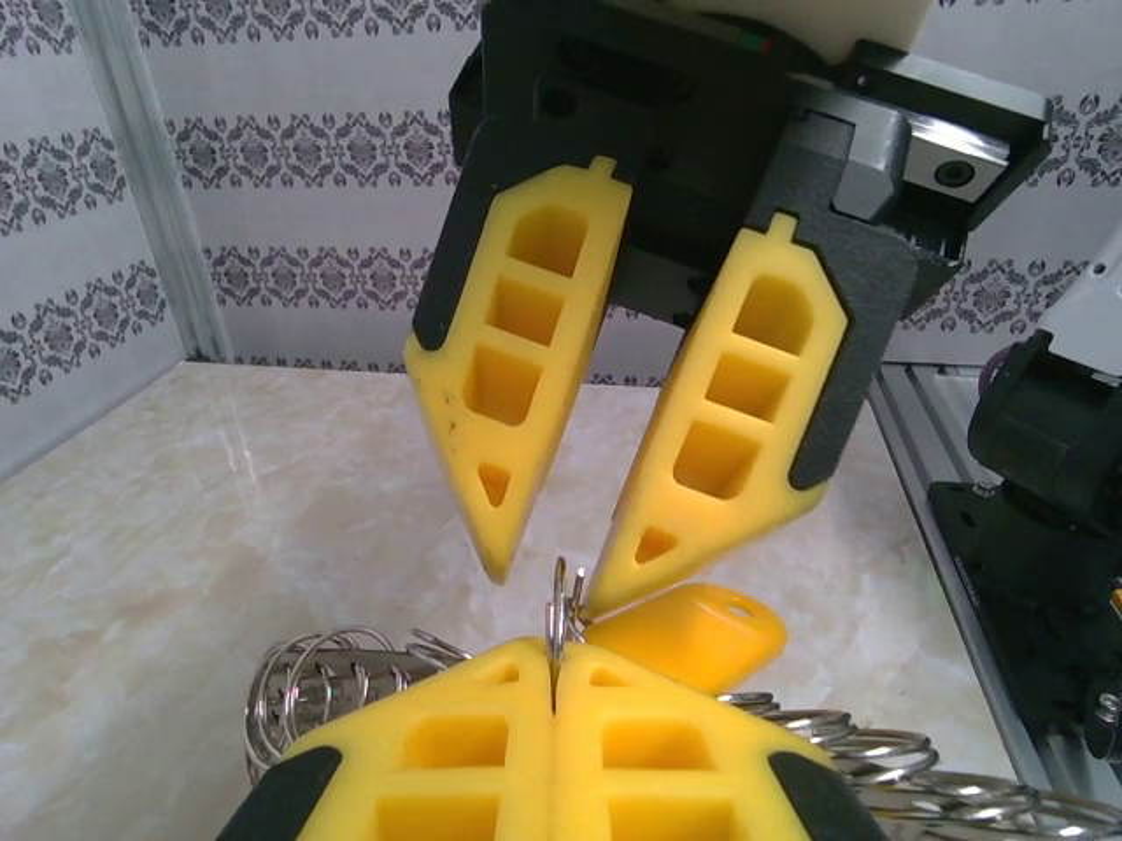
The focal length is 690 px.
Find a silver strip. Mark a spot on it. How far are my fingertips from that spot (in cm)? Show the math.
Where the fingertips would meet: pixel (555, 677), depth ≈ 9.4 cm
Silver strip: pixel (188, 289), depth ≈ 78.5 cm
Ahead = object depth − fingertip depth = 78.5 − 9.4 = 69.1 cm
Right of the fingertips ≈ -41.4 cm
Down from the fingertips ≈ -19.0 cm
Distance = √(ahead² + right² + down²) = √(69.1² + (-41.4)² + (-19.0)²) = 82.8 cm
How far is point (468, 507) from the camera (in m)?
0.104
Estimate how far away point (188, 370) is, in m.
0.741
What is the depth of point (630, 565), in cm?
10.1
